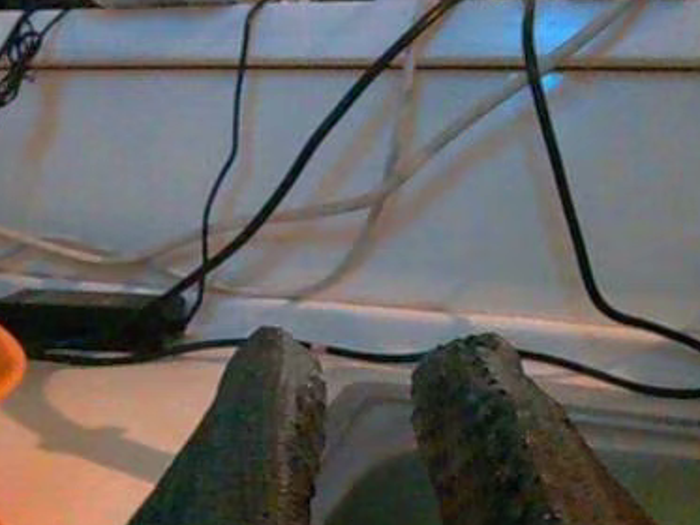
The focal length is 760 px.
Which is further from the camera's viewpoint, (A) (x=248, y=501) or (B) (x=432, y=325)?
(B) (x=432, y=325)

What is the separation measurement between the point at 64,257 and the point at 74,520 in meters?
0.327

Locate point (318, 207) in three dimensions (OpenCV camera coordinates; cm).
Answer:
(-2.1, -3.4, 48.8)

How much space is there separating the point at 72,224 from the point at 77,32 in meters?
0.140

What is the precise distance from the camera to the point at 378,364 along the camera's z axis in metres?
0.506

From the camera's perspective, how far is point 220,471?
0.226 feet

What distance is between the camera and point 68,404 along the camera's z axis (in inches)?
16.35

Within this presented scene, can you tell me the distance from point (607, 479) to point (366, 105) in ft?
1.458

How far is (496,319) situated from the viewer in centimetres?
50.0

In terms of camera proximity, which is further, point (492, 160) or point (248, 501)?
point (492, 160)

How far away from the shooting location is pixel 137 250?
0.560 meters

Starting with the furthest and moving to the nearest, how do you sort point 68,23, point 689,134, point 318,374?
point 68,23, point 689,134, point 318,374

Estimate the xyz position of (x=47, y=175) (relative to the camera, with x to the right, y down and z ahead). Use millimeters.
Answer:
(-231, -65, 571)

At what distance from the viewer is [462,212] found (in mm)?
497

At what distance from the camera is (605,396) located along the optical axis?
0.460 metres

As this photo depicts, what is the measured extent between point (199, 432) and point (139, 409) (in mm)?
355

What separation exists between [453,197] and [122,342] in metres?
0.243

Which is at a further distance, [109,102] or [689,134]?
[109,102]

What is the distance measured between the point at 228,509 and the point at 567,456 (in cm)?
3.3

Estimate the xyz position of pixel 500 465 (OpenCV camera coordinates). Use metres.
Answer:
(0.015, 0.021, 0.075)

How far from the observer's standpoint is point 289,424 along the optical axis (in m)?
0.078

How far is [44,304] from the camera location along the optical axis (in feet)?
1.704

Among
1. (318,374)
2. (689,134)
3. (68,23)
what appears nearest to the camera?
(318,374)
